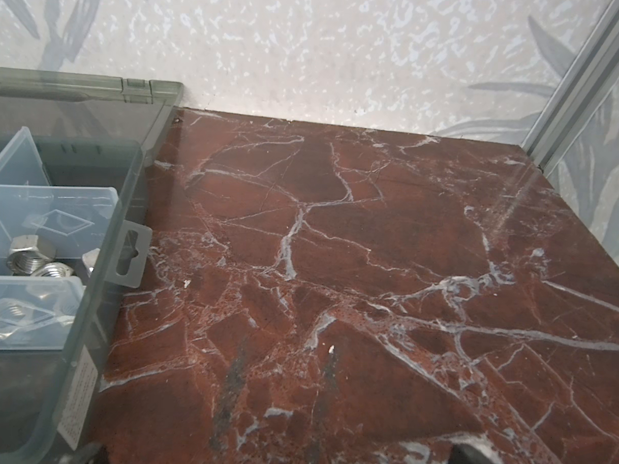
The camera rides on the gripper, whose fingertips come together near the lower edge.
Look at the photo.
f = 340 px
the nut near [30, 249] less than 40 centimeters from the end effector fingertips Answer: Yes.
